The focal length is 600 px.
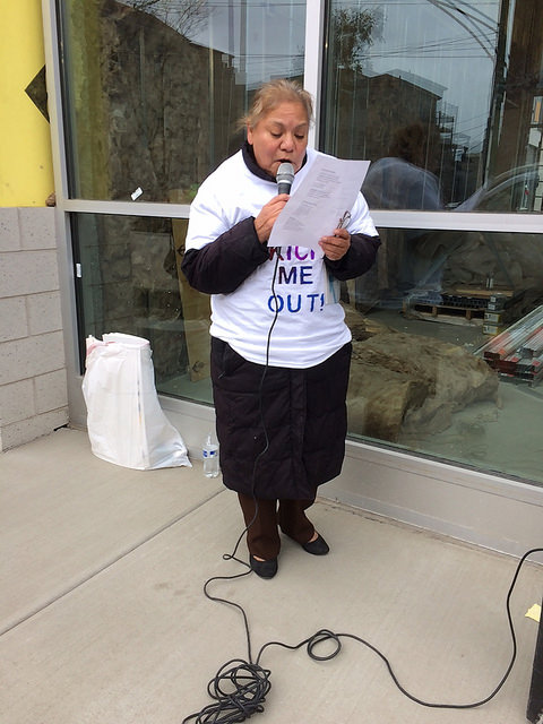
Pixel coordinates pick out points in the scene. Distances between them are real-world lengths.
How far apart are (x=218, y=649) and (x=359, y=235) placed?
4.77 ft

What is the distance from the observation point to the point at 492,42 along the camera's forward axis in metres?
2.26

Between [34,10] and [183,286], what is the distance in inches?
65.3

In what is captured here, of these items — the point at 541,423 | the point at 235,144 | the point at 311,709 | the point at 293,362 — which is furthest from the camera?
the point at 235,144

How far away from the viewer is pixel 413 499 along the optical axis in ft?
8.66

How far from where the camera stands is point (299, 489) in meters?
2.15

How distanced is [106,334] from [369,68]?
1.93 m

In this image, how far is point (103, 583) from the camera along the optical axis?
2.26 m

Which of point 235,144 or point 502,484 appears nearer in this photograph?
point 502,484

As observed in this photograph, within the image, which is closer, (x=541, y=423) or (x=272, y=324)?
(x=272, y=324)

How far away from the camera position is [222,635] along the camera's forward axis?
2006 millimetres

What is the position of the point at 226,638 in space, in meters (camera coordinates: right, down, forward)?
(-0.15, 0.91, 1.99)

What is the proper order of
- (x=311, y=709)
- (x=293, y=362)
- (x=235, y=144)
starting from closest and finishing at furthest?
(x=311, y=709) < (x=293, y=362) < (x=235, y=144)

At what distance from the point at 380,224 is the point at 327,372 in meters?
0.78

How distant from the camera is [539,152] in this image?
224cm

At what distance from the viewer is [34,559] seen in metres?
2.40

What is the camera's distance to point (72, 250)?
3520 mm

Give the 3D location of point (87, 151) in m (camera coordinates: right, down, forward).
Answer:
(-1.03, -1.19, 3.38)

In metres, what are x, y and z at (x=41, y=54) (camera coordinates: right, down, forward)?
(-1.25, -1.67, 3.27)

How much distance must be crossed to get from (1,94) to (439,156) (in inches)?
90.0

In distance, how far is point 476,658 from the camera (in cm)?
192

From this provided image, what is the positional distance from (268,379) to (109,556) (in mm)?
1037

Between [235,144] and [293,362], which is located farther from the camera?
[235,144]
